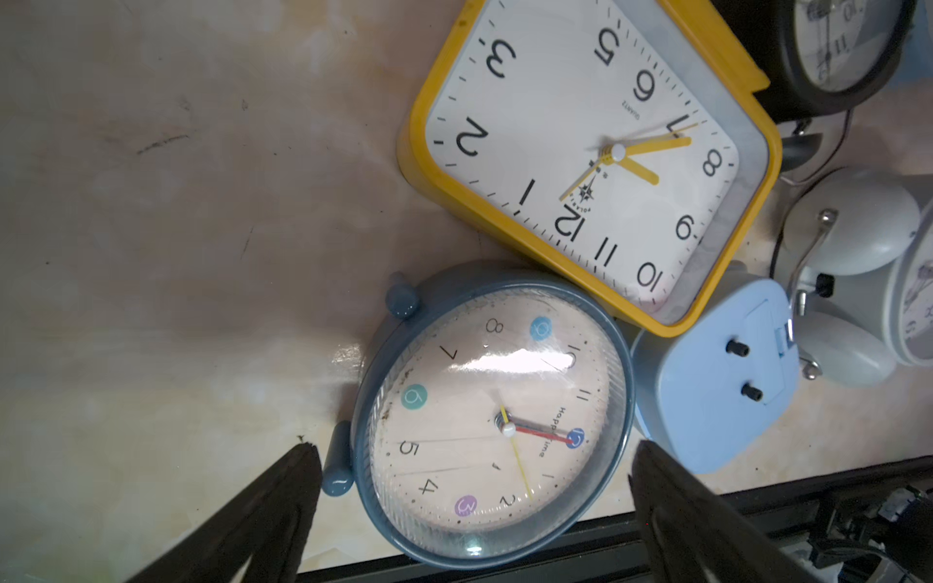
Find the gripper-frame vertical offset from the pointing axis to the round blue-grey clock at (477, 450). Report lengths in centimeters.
3.5 cm down
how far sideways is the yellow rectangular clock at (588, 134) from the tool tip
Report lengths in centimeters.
4.5 cm to the right
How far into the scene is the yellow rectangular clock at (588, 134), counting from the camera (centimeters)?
12.5 cm
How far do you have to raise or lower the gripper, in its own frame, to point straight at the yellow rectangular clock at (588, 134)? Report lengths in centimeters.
7.8 cm up
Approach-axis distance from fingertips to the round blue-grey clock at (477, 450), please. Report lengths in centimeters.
3.0 cm
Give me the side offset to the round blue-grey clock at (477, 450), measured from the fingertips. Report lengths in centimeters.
0.3 cm to the right
